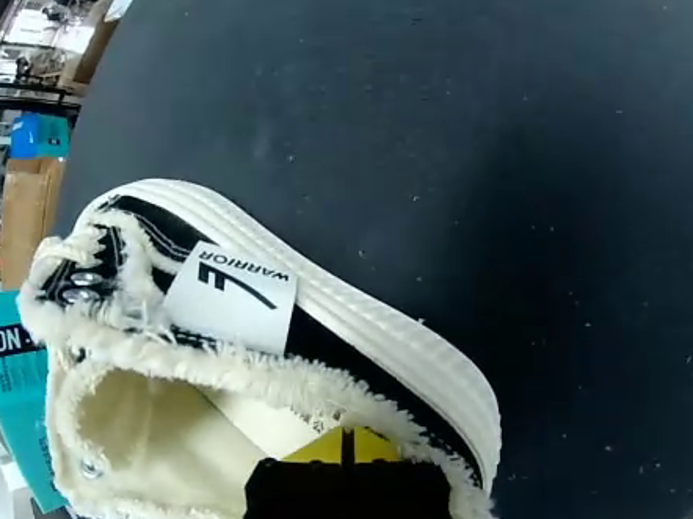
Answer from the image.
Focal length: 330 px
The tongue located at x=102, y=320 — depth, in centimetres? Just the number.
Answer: 5.9
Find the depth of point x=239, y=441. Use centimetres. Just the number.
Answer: 10.8
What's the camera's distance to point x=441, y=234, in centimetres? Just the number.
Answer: 11.1
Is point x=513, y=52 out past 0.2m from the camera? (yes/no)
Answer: No
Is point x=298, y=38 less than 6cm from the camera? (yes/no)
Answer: No
